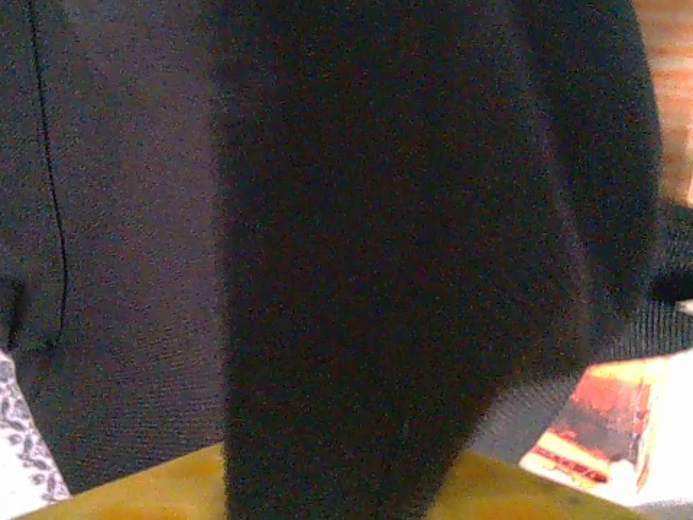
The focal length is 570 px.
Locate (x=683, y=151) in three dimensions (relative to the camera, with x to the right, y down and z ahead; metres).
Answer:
(0.084, -0.027, 0.144)

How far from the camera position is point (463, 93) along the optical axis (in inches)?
3.23

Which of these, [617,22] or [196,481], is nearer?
[196,481]

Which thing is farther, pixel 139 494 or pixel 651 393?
pixel 651 393

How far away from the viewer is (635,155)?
131mm

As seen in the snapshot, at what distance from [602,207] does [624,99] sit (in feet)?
0.08

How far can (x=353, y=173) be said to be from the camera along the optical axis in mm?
77

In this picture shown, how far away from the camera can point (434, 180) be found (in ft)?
0.26

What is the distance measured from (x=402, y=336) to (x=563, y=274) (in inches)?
1.18

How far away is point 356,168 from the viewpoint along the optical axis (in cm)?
7.7

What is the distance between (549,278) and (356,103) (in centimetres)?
3.9

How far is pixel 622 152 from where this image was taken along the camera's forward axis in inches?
5.09

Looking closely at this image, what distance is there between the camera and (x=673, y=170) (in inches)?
5.81

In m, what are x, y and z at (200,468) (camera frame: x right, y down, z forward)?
(-0.020, 0.029, 0.079)

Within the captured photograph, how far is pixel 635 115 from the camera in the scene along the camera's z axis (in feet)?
0.43

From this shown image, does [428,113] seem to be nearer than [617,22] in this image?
Yes

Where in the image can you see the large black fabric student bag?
(300,115)
